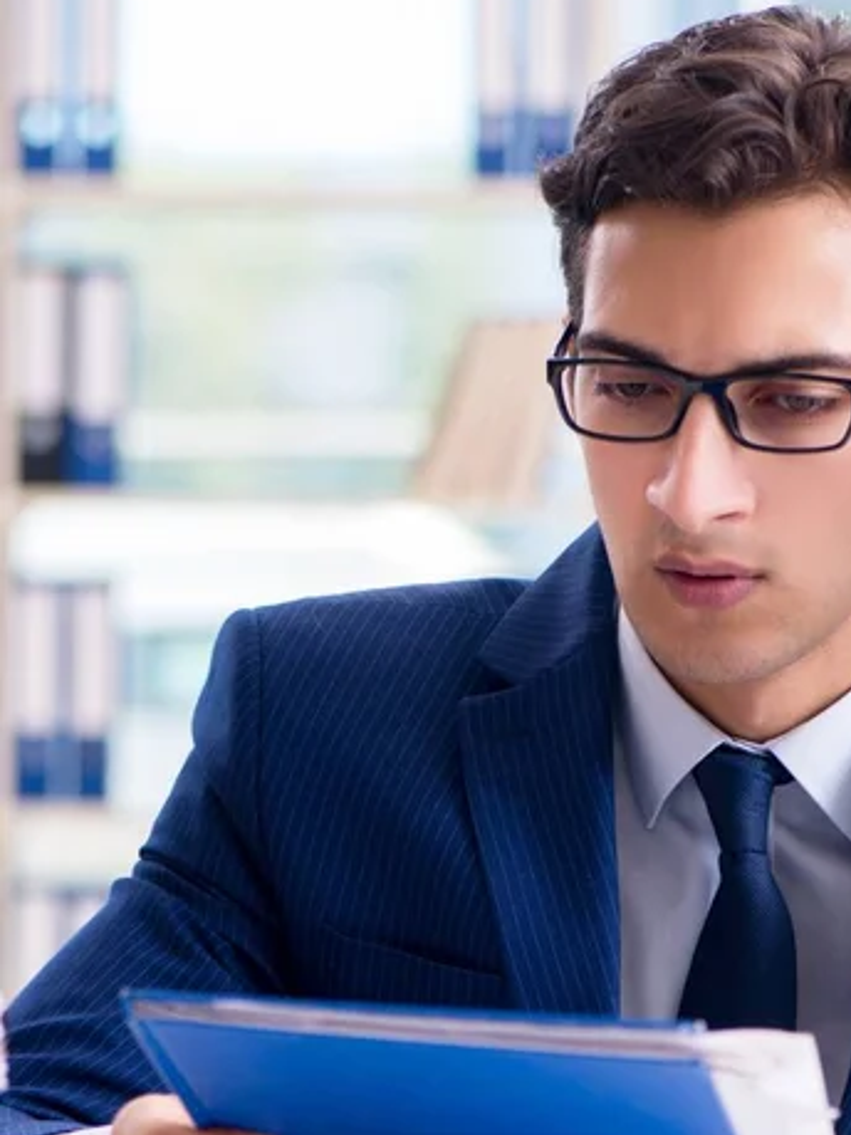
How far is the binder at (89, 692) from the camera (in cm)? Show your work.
Edges: (95, 584), (89, 800)
Actual span ≈ 29.8 cm
Apparent span = sqrt((95 - 89)^2 + (800 - 584)^2) = 216 px
Focal length ≈ 4940 px
Distance from the camera = focal length * actual span / apparent span = 4940 * 29.8 / 216 = 681.5 cm
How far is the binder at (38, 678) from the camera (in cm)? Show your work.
Edges: (35, 584), (35, 798)
Actual span ≈ 29.4 cm
Apparent span = 798 - 584 = 214 px
Distance from the camera = focal length * actual span / apparent span = 4940 * 29.4 / 214 = 678.7 cm
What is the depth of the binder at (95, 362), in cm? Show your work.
Edges: (99, 265), (94, 485)
Actual span ≈ 30.3 cm
Apparent span = sqrt((99 - 94)^2 + (485 - 265)^2) = 220 px
Distance from the camera = focal length * actual span / apparent span = 4940 * 30.3 / 220 = 680.4 cm
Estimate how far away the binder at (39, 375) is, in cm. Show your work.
Edges: (43, 264), (39, 484)
Actual span ≈ 30.2 cm
Apparent span = sqrt((43 - 39)^2 + (484 - 264)^2) = 220 px
Distance from the camera = focal length * actual span / apparent span = 4940 * 30.2 / 220 = 678.1 cm
